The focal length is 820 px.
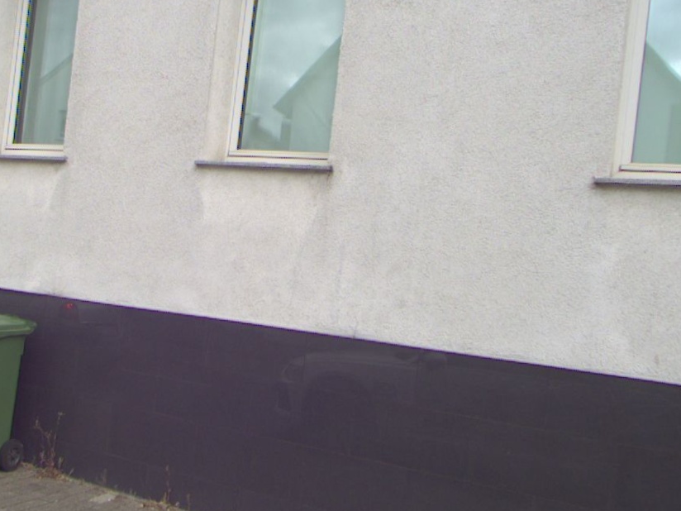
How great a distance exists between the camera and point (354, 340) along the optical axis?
433 cm

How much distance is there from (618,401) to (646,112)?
4.51ft

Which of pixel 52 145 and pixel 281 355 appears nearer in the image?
pixel 281 355

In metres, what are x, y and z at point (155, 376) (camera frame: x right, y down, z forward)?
(-1.09, 0.69, 4.71)

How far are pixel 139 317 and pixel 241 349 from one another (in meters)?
0.72

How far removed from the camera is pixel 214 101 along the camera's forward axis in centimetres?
479

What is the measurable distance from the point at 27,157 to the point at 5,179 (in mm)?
261

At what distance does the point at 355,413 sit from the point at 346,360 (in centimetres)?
27

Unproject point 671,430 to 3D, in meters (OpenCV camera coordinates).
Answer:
(1.40, 0.73, 3.84)

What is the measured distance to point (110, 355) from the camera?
4.79 m

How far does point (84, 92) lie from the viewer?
503cm

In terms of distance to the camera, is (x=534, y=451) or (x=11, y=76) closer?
(x=534, y=451)

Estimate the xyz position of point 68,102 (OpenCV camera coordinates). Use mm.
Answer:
(-1711, -937, 4950)

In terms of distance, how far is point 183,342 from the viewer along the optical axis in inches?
182

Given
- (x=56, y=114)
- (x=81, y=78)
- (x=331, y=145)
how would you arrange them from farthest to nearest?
(x=56, y=114), (x=81, y=78), (x=331, y=145)

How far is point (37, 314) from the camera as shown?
4.99m

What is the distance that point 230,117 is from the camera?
4948 mm

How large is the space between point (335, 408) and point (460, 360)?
683 mm

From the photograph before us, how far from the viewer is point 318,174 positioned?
4.47 m

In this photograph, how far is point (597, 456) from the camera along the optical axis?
3918 mm

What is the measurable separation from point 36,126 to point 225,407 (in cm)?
272

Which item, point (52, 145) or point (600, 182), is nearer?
point (600, 182)

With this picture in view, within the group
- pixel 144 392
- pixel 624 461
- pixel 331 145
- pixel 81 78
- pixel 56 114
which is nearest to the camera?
pixel 624 461
